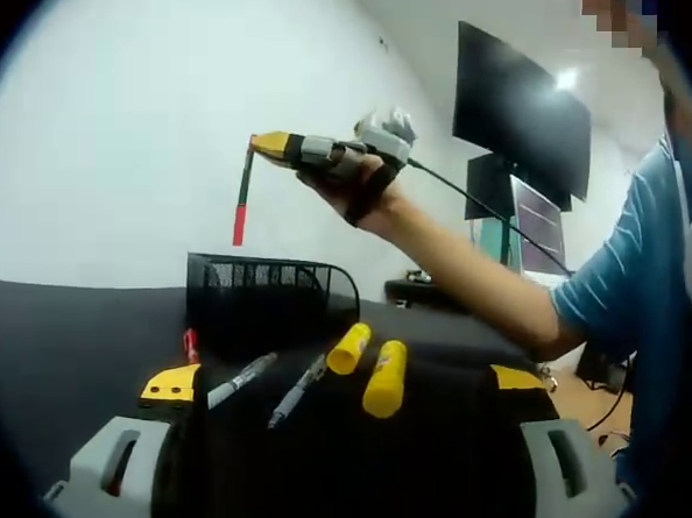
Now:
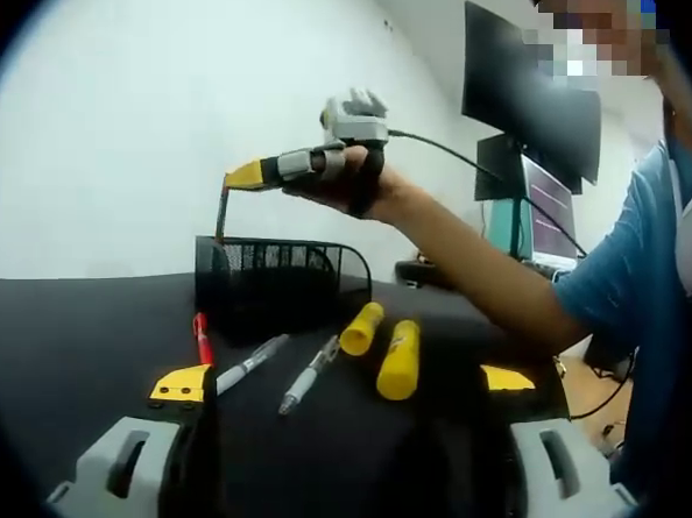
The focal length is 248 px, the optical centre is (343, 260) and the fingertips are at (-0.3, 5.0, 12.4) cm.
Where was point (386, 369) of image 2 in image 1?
[371, 388]
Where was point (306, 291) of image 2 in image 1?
[295, 310]
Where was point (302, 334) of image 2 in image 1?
[290, 353]
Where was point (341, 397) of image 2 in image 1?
[327, 415]
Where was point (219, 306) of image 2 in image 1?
[210, 323]
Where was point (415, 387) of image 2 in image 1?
[399, 405]
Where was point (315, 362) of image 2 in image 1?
[302, 381]
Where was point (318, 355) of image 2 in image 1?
[306, 374]
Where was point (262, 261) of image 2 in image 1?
[252, 279]
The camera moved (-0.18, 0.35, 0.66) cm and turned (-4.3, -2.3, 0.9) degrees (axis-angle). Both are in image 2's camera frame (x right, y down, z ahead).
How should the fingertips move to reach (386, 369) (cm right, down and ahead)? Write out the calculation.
Match in image 1: (371, 388)
Lens distortion: small
Corrected for the turn = (371, 388) rotated by (4.3, 2.3, -0.9) degrees = (382, 365)
Disparity in x = 382 - 386 = -4 px, too small to triangulate
Depth by eye ≈ 16.3 cm
Right of the camera ≈ 3.0 cm
Down from the camera ≈ 7.8 cm
From the fingertips = (right, down, depth) - fingertips = (3.0, 7.8, 16.3) - (-0.3, 5.0, 12.4) = (3.3, 2.8, 3.9) cm
Between the fingers? no
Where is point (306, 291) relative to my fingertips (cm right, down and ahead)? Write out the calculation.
Match in image 1: (295, 310)
Lens distortion: small
Corrected for the turn = (295, 310) rotated by (4.3, 2.3, -0.9) degrees = (306, 291)
Disparity in x = 306 - 306 = 0 px, too small to triangulate
Depth by eye ≈ 35.6 cm
Right of the camera = (x - centre x) * depth / focal length = (306 - 343) * 35.6 / 248 = -5.3 cm
Down from the camera = (y - centre y) * depth / focal length = (291 - 260) * 35.6 / 248 = 4.5 cm
From the fingertips = (right, down, depth) - fingertips = (-5.3, 4.5, 35.6) - (-0.3, 5.0, 12.4) = (-5.0, -0.5, 23.2) cm
Between the fingers? no
